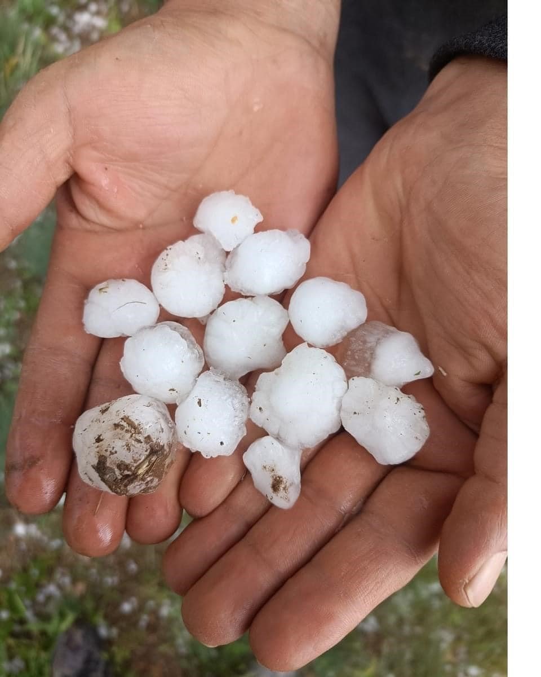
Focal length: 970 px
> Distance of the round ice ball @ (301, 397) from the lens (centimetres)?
28 centimetres from the camera.
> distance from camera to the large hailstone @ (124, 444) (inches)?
Approximately 11 inches.
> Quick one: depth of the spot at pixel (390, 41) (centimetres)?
The camera is 35 centimetres from the spot at pixel (390, 41).
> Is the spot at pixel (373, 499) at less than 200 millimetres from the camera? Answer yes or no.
No.
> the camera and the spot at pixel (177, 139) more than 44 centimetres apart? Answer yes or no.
No.
